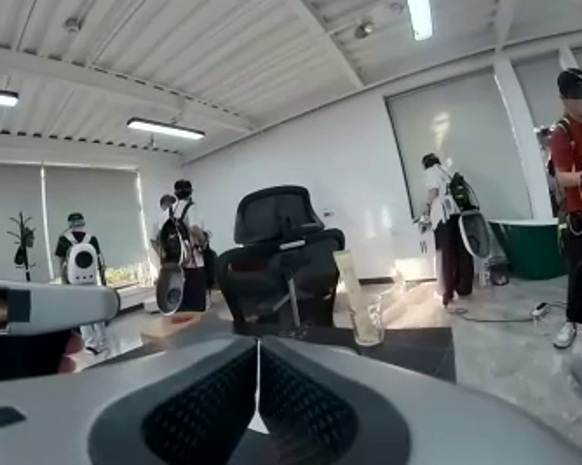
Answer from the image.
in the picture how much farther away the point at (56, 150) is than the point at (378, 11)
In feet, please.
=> 4.2 ft.
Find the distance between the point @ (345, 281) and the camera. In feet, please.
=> 2.1 ft.
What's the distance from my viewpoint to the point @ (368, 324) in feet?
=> 1.9 ft.
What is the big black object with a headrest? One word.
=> Chair
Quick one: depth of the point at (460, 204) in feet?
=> 8.4 ft.
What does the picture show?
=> A wide-angle view from a gripper shows a bright room with a black office chair and several people wearing backpack gear.
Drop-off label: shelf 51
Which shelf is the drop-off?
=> Shelf 51
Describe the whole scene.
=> A black office chair stands at the middle of a white-walled room with a ribbed ceiling and strip lights. Several people wearing caps and backpack gear stand around the room, and a green tub is on the right. The gripper's dark textured fingers are at the bottom of the view.
